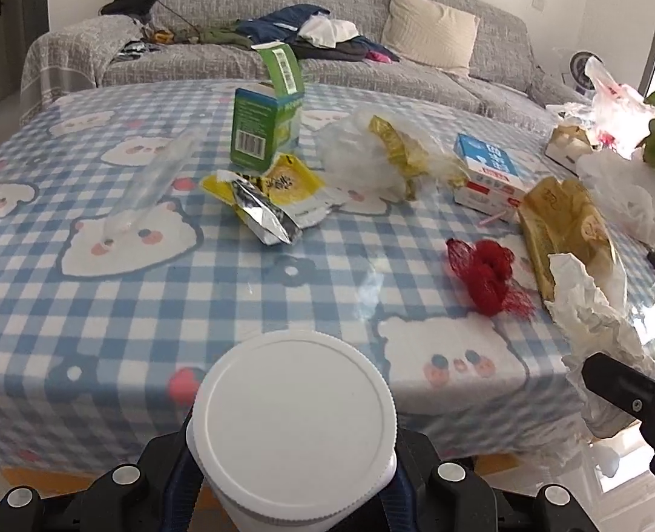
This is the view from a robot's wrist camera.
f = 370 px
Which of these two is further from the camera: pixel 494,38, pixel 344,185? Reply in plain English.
Comparing how far pixel 494,38 and pixel 344,185 are from the camera, the farther is pixel 494,38.
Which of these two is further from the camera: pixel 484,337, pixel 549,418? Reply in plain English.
Comparing how far pixel 484,337 and pixel 549,418 are from the camera, the farther is pixel 549,418.
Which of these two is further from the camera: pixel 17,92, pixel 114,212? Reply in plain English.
Comparing how far pixel 17,92 and pixel 114,212 are from the camera, the farther is pixel 17,92.
